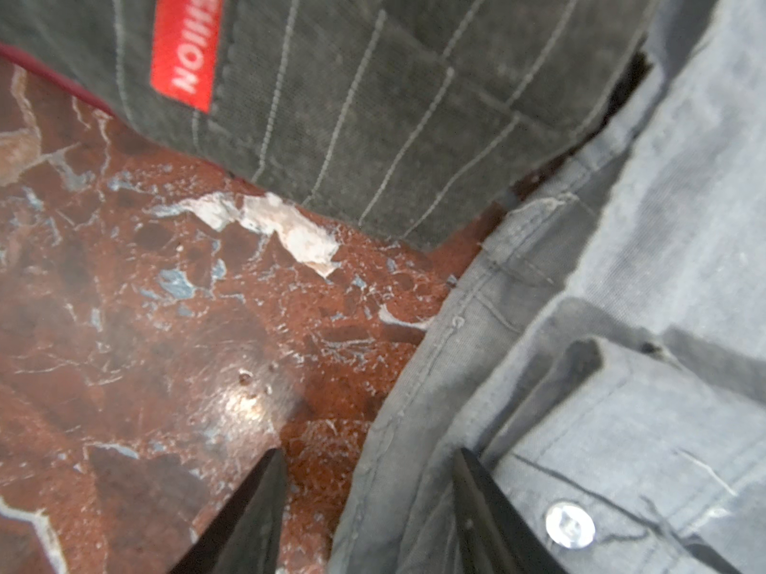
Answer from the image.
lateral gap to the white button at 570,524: right 2 inches
